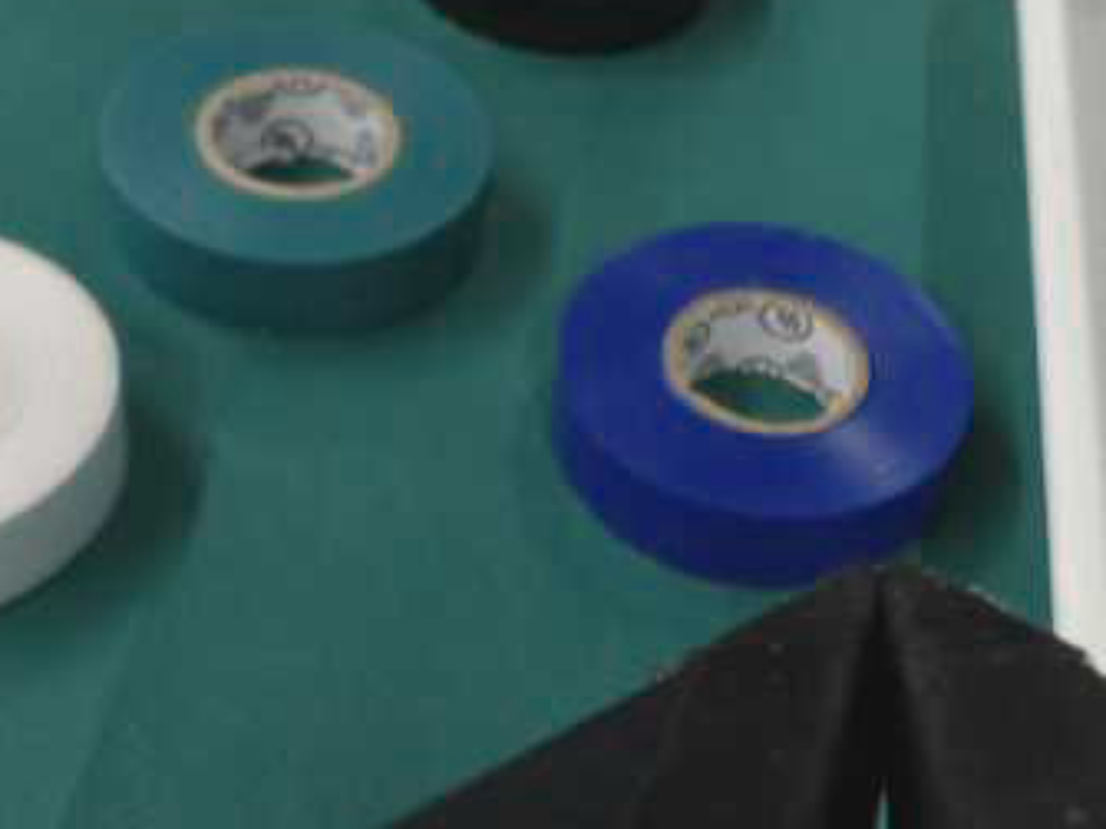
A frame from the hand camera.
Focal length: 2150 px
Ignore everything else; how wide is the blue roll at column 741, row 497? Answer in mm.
70mm, roughly.
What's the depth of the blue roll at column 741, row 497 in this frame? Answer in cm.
About 35.1cm.
